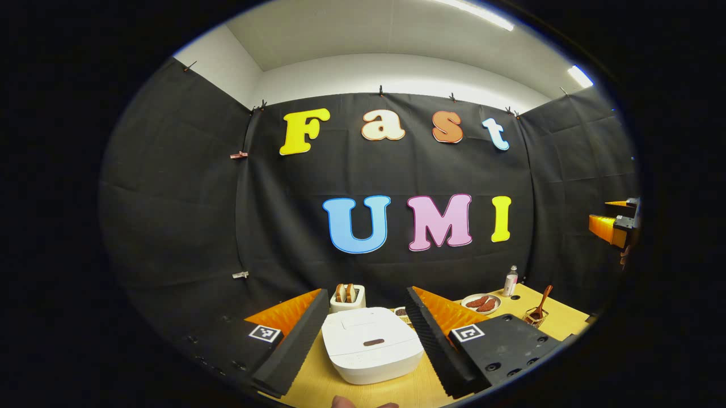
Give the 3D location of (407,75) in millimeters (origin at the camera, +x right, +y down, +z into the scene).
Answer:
(310, -1054, 921)

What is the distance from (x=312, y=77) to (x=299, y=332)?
4.735ft

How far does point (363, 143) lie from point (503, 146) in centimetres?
90.2

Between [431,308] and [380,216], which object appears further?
[380,216]

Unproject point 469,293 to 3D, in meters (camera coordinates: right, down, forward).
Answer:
(0.603, 0.558, 0.793)

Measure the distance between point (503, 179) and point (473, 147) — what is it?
293 millimetres

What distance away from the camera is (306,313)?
0.101 metres

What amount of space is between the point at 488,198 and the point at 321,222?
911 millimetres

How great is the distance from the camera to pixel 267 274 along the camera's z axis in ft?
2.744

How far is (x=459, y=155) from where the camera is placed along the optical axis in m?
0.862

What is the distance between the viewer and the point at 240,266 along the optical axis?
757mm

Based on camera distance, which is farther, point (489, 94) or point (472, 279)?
point (489, 94)

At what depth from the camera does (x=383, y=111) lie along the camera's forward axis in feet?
2.944

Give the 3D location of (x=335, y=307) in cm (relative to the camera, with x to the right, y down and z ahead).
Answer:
(-10.5, 42.8, 58.3)

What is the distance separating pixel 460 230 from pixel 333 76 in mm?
1373

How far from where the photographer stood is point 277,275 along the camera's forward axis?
2.780 ft

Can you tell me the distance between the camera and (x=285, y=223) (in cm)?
87.0

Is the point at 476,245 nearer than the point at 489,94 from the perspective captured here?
Yes

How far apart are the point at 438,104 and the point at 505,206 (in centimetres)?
81.0

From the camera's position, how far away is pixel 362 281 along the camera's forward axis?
0.846 meters

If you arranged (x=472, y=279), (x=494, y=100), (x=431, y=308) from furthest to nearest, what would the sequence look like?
(x=494, y=100) → (x=472, y=279) → (x=431, y=308)

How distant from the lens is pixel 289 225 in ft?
2.854

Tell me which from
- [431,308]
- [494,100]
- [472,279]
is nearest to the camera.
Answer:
[431,308]
